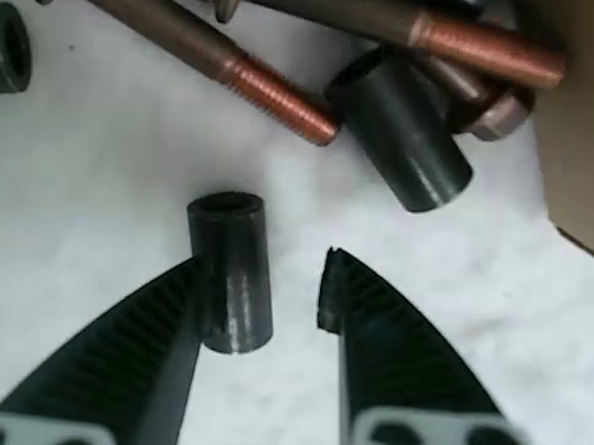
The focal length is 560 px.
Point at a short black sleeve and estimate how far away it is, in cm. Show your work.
Location: (230, 265)
Edge pixels: (224, 192), (236, 353)
Apparent size = sqrt((236 - 224)^2 + (353 - 192)^2) = 161 px
Physical size ≈ 4.1 cm
Distance = focal length * physical size / apparent size = 560 * 4.1 / 161 = 14.3 cm
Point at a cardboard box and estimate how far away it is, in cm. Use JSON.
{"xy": [592, 66], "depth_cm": 11.7}
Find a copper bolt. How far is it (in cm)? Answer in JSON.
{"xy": [171, 34], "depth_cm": 12.2}
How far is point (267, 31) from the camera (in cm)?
13.5
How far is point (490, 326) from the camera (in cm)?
16.3
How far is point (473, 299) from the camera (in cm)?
16.0
